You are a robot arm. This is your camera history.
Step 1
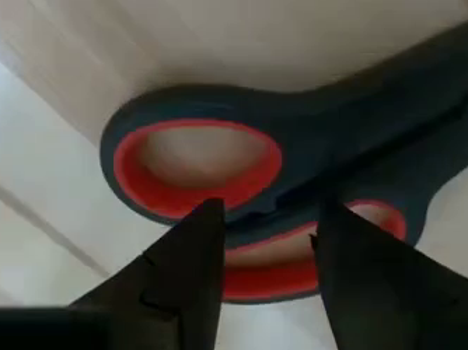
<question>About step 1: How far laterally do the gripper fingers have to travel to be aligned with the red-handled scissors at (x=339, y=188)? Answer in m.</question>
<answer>0.013 m to the right, roughly.</answer>
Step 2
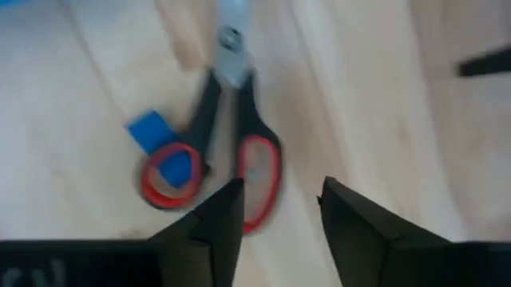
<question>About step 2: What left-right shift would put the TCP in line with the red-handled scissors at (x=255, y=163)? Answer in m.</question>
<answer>Estimate: 0.012 m to the left.</answer>
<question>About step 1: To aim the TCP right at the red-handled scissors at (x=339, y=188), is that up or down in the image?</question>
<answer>The gripper should go up.</answer>
